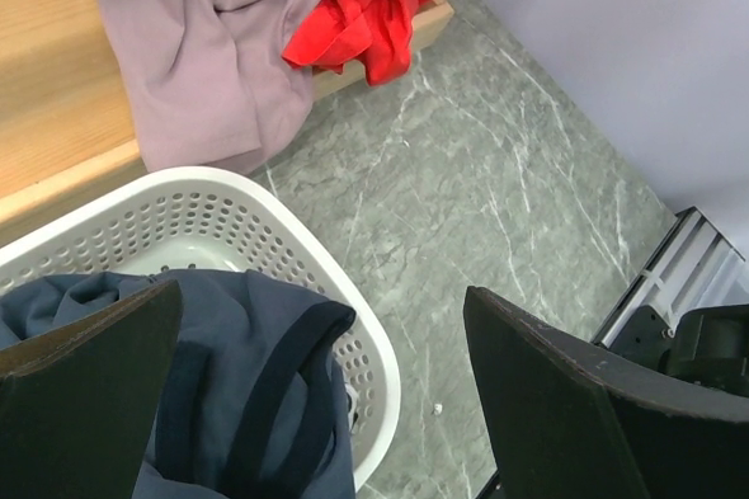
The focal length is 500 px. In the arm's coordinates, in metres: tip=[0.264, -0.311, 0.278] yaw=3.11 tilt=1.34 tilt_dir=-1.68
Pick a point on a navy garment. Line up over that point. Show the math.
Navy garment: at (241, 359)
Where the gripper would land: (249, 367)
Error right in the picture ≈ -0.004 m
Error up in the picture ≈ 0.004 m
Picture right, in the arm's axes = (cos(yaw), sin(yaw)) = (cos(3.11), sin(3.11)) = (-1.000, 0.032)
Picture up, in the arm's axes = (-sin(yaw), cos(yaw)) = (-0.032, -1.000)
Move = error right × picture right + error up × picture up = -0.004 × (-1.000, 0.032) + 0.004 × (-0.032, -1.000) = (0.004, -0.004) m
New position = tip + move = (0.264, -0.311) + (0.004, -0.004) = (0.268, -0.315) m
Length of the move = √(0.004² + (-0.004)²) = 0.006 m
Lined up before the move (within 0.02 m)? 0.006 < 0.02, so yes
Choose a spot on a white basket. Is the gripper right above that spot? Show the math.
White basket: at (255, 202)
Where the gripper would land: (249, 367)
Error right in the picture ≈ 0.001 m
Error up in the picture ≈ 0.122 m
Picture right, in the arm's axes = (cos(yaw), sin(yaw)) = (cos(3.11), sin(3.11)) = (-1.000, 0.032)
Picture up, in the arm's axes = (-sin(yaw), cos(yaw)) = (-0.032, -1.000)
Move = error right × picture right + error up × picture up = 0.001 × (-1.000, 0.032) + 0.122 × (-0.032, -1.000) = (-0.005, -0.122) m
New position = tip + move = (0.264, -0.311) + (-0.005, -0.122) = (0.259, -0.433) m
Length of the move = √((-0.005)² + (-0.122)²) = 0.122 m
Lined up (within 0.02 m)? 0.122 ≥ 0.02, so no
